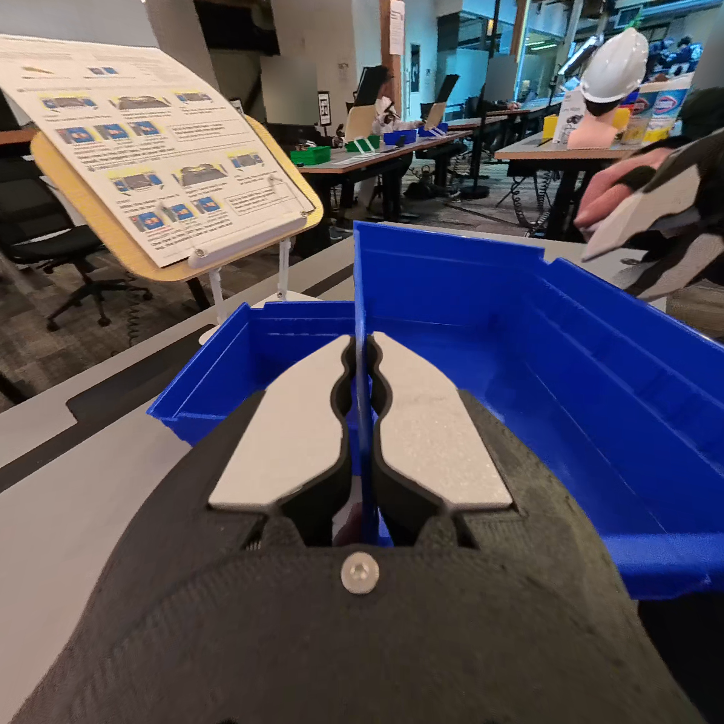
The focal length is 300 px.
Estimate how far the grey bench at [59, 490] lies from the smaller blue bin at [243, 352] in the physical scene.
approximately 25.6 cm
Estimate how far the large blue bin at [548, 352] lies from the spot at pixel [599, 364] in the physical scene.
approximately 5.3 cm
Estimate how far the spot at pixel [482, 517] lies from the spot at pixel [56, 404] in the physical scene.
approximately 64.0 cm
Estimate how far the spot at pixel [70, 269] lies from the spot at pixel [626, 467] in the physical scene.
approximately 459.9 cm
